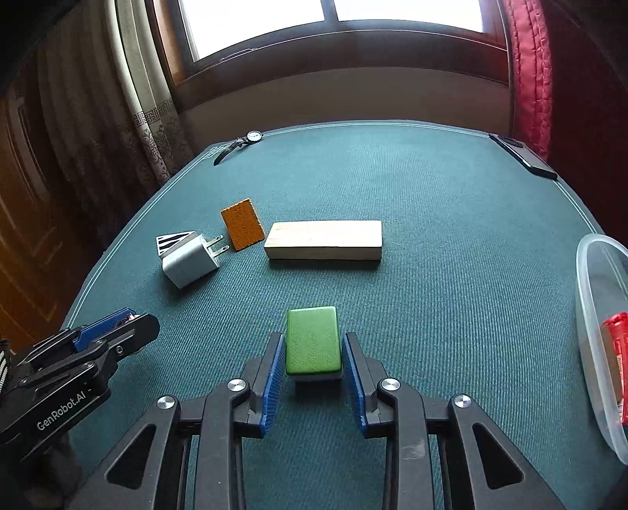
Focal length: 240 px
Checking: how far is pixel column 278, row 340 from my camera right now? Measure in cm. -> around 11.1 cm
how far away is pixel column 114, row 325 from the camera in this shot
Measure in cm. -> around 13.3 cm
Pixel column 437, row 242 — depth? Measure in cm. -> around 17.7 cm
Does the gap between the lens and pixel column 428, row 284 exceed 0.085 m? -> yes
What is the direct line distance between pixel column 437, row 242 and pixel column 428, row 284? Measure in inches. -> around 1.8 in
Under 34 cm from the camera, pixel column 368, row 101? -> no
